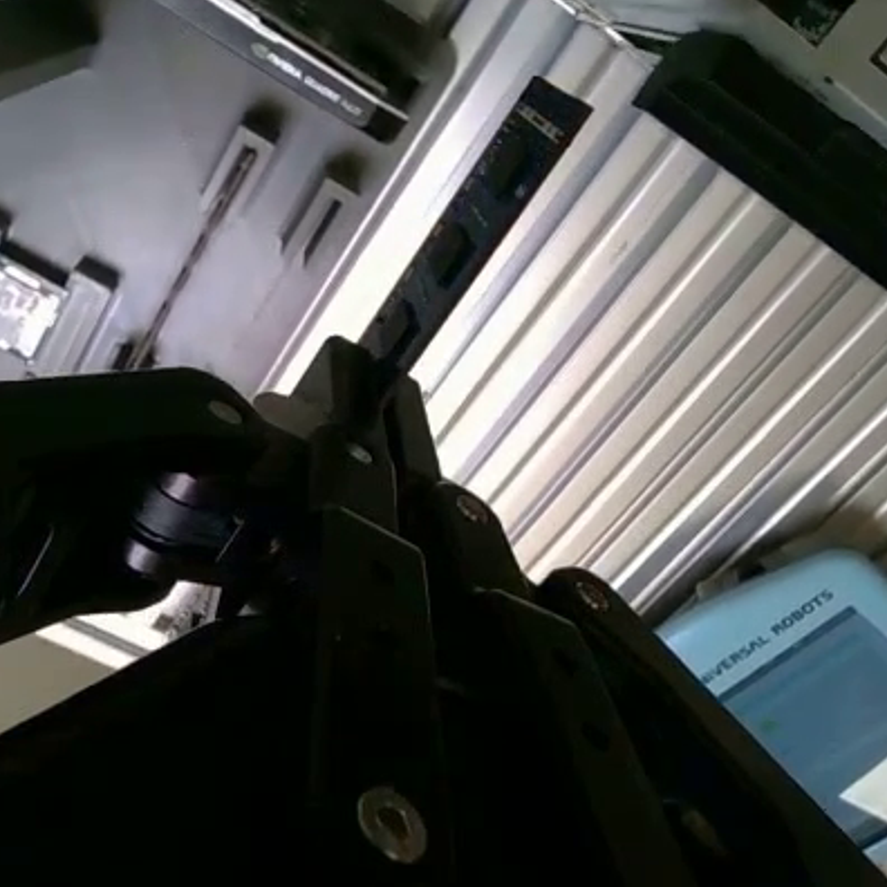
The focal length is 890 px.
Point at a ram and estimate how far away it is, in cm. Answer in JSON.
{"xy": [469, 222], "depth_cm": 14.2}
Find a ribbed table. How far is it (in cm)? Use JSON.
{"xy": [682, 368], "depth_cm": 38.3}
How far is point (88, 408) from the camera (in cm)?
9.7
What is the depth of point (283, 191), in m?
0.342
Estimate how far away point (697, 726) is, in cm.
9.8
